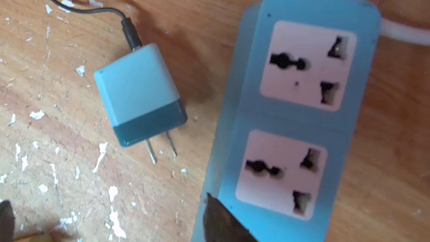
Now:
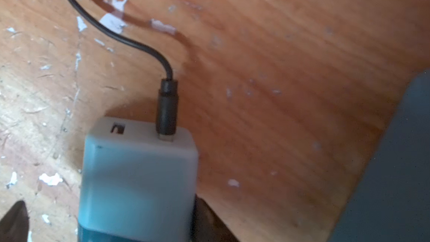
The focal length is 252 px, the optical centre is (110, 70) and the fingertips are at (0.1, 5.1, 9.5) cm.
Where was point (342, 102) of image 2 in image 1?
[206, 32]
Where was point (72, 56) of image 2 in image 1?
[45, 29]
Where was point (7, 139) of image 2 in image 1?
[8, 91]
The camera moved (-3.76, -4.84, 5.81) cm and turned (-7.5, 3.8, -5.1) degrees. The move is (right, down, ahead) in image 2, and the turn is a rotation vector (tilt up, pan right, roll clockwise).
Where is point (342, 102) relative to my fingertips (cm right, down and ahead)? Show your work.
Match in image 1: (206, 32)
Lens distortion: small
Without the rotation = (206, 32) rotated by (7.5, -3.8, 5.1) degrees = (194, 7)
Disparity in x = 194 − 342 = -148 px
Pixels from centre = 194 − 110 = 84 px
Depth = (focal length × move right − pixels from centre × move ahead) ÷ disparity = (252 × (-3.76) − 84 × 5.81) ÷ (-148) = (-947.52 − 488.04) ÷ (-148) = -1435.56 ÷ (-148) = 9.7 cm
Right of the camera = (x − centre x) × depth ÷ focal length = (342 − 110) × 9.7 ÷ 252 = 8.9 cm
Down from the camera = (y − centre y) × depth ÷ focal length = (102 − 70) × 9.7 ÷ 252 = 1.2 cm
Offset = (right, down, depth) − fingertips = (8.9, 1.2, 9.7) − (0.1, 5.1, 9.5) = (8.8, -3.9, 0.2) cm
Between the fingers? no
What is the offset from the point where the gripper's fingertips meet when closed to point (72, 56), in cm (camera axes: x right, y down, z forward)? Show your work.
Match in image 1: (45, 29)
Lens distortion: small
Without the rotation = (45, 29) rotated by (7.5, -3.8, 5.1) degrees = (30, -14)
Disparity in y = -14 − 56 = -70 px
Pixels from centre = -14 − 70 = -84 px
Depth = (focal length × move down − pixels from centre × move ahead) ÷ disparity = (252 × (-4.84) − (-84) × 5.81) ÷ (-70) = (-1219.68 − (-488.04)) ÷ (-70) = -731.64 ÷ (-70) = 10.5 cm
Right of the camera = (x − centre x) × depth ÷ focal length = (72 − 110) × 10.5 ÷ 252 = -1.6 cm
Down from the camera = (y − centre y) × depth ÷ focal length = (56 − 70) × 10.5 ÷ 252 = -0.6 cm
Offset = (right, down, depth) − fingertips = (-1.6, -0.6, 10.5) − (0.1, 5.1, 9.5) = (-1.7, -5.7, 1.0) cm
Between the fingers? no
